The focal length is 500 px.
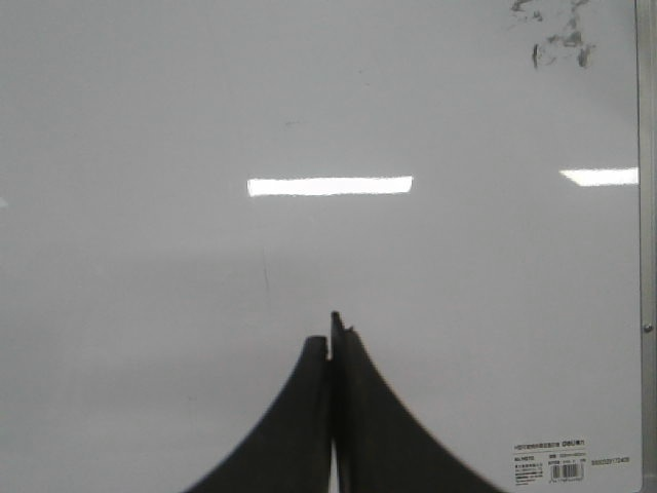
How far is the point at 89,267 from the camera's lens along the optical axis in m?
0.31

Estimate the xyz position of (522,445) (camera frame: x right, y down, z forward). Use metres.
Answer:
(0.136, 0.145, 0.351)

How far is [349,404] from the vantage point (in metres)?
0.08

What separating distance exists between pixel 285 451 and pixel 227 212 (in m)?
0.25

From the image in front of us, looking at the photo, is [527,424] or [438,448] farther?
[527,424]

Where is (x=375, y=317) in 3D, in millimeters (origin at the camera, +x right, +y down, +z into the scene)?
(33, 54, 328)

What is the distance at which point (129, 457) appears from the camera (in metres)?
0.32

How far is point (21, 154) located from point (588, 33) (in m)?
0.36

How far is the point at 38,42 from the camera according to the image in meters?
0.30

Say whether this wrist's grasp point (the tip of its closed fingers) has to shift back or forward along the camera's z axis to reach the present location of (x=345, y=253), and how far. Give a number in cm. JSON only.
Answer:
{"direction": "forward", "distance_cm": 20.6}

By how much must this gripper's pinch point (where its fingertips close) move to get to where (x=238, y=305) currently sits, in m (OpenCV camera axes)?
(-0.058, 0.013, 0.203)

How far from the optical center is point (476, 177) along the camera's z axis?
32.5 centimetres

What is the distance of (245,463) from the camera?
68 mm

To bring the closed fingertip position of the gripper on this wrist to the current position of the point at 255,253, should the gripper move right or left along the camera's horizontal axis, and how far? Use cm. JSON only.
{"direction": "left", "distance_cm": 4.7}

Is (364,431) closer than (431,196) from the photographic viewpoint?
Yes

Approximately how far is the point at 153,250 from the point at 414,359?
0.18 m

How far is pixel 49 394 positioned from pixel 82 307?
0.06 metres

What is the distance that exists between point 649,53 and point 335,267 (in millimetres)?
246

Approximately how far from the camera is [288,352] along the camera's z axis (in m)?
0.33

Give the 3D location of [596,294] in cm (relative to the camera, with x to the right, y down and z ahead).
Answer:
(18.2, 4.0, 34.1)

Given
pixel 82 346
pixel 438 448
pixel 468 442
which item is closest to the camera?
pixel 438 448

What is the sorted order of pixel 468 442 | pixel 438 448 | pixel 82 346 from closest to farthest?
pixel 438 448 < pixel 82 346 < pixel 468 442

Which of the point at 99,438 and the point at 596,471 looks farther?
the point at 596,471

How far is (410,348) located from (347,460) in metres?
0.26

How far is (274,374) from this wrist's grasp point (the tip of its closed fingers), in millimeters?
220

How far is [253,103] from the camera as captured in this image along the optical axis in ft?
1.02

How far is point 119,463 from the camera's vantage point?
324mm
